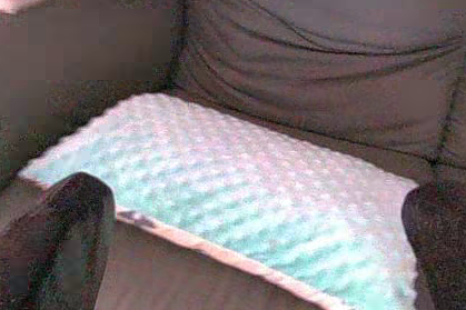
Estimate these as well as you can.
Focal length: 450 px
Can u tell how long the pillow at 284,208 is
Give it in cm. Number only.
38.8
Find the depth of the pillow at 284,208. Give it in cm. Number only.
45.1
